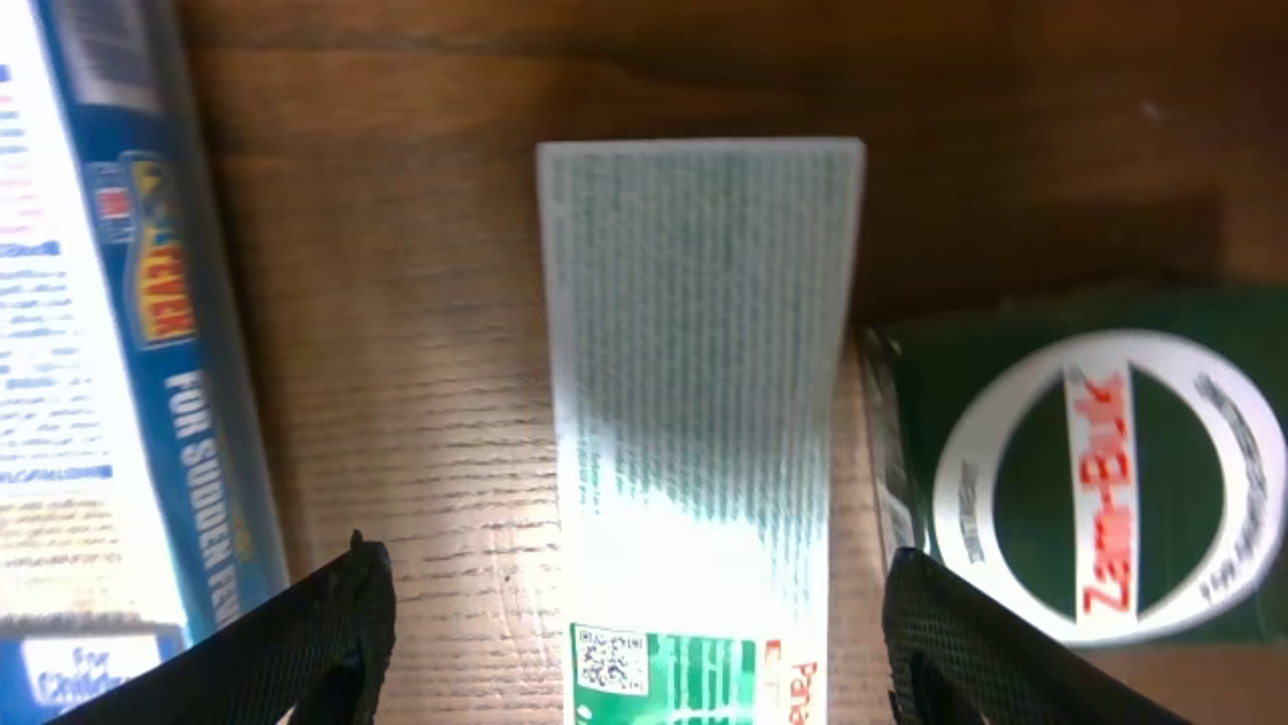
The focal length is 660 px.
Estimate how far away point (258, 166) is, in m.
0.132
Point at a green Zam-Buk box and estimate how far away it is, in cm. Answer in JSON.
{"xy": [1079, 431], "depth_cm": 10.7}
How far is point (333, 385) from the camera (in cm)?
14.1
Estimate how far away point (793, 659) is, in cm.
11.7
